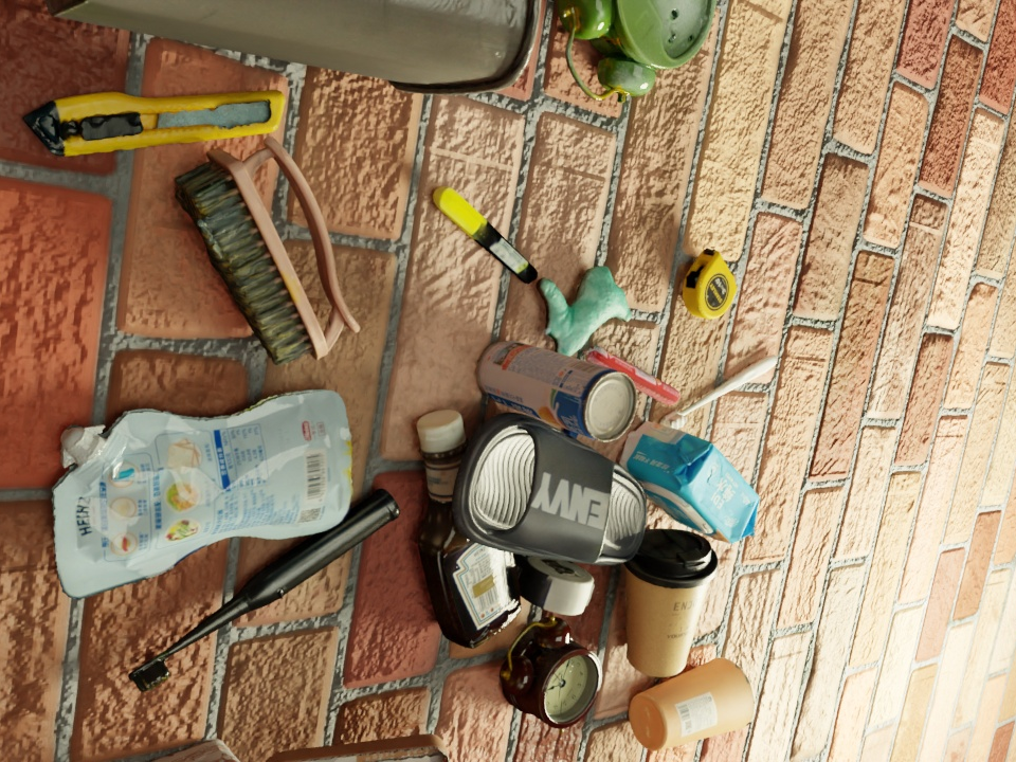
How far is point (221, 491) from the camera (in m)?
0.615
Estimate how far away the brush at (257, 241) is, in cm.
61.6
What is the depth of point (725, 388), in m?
0.983
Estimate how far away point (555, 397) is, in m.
0.723
